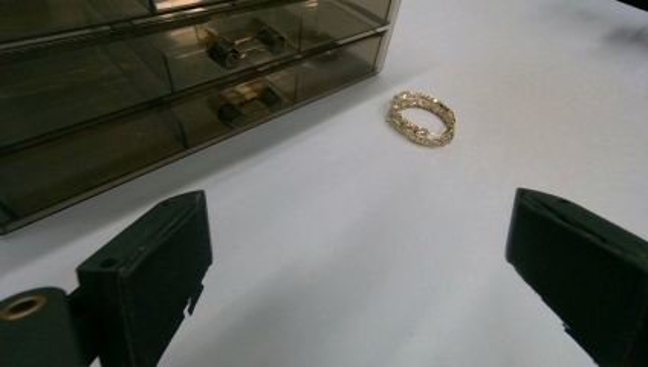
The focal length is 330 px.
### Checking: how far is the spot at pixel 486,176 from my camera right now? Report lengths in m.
Approx. 0.196 m.

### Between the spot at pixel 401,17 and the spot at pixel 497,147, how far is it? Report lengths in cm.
Approx. 18.3 cm.

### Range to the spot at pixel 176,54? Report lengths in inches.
Approx. 5.3 in.

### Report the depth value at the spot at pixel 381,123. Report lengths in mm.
Approx. 214 mm.

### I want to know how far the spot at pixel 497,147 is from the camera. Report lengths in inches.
Approx. 8.5 in.

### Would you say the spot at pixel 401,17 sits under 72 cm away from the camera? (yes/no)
Yes.

